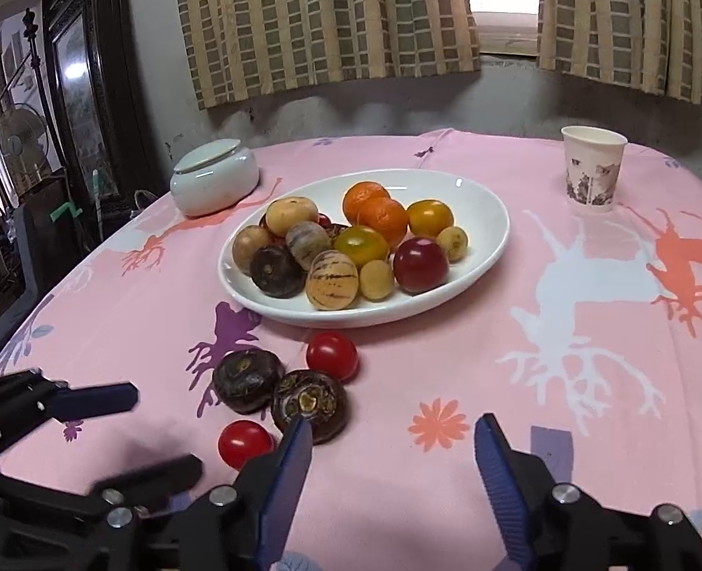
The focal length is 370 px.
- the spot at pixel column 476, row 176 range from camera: 424 mm
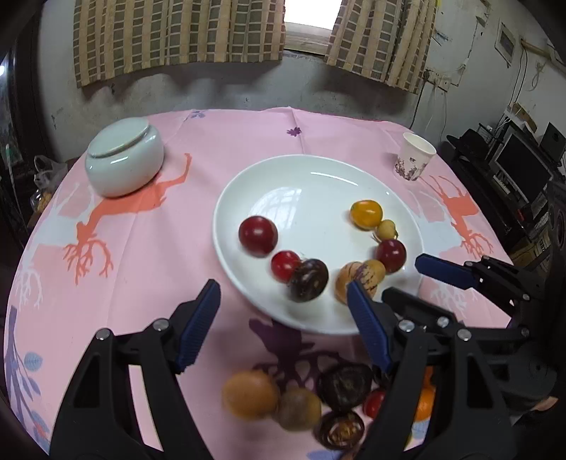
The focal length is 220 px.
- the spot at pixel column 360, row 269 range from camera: 188 mm
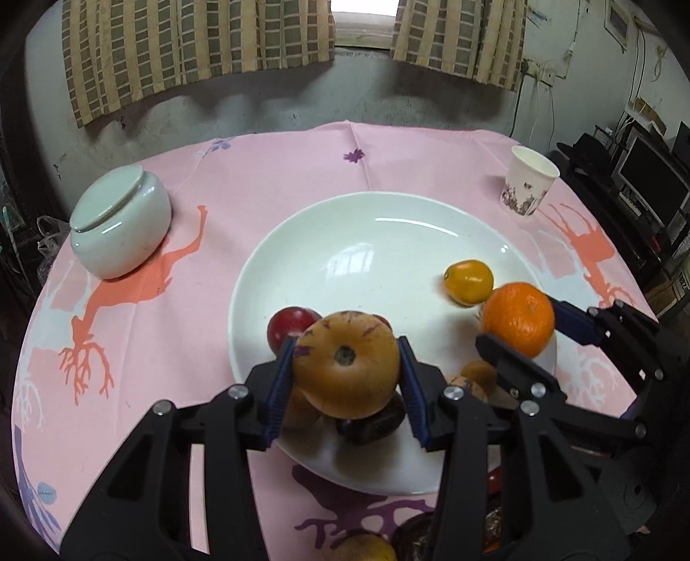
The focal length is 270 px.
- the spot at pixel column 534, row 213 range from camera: 298 mm
